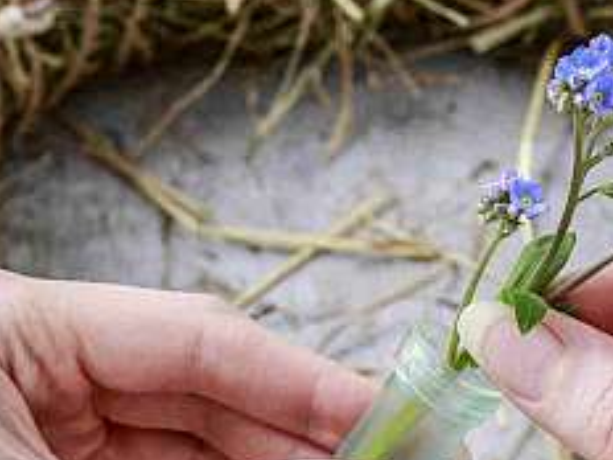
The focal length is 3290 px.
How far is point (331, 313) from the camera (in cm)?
78.6
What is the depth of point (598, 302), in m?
0.63
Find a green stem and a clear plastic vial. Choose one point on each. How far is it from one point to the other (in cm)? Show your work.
Green stem: at (569, 199), depth ≈ 54.7 cm
Clear plastic vial: at (421, 411), depth ≈ 60.8 cm
Offset in the image plane ≈ 4.4 cm
Depth offset = 60.8 − 54.7 = 6.1 cm
Total distance = √(offset in the image plane² + depth offset²) = √(4.4² + 6.1²) = 7.5 cm
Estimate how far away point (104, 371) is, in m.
0.64
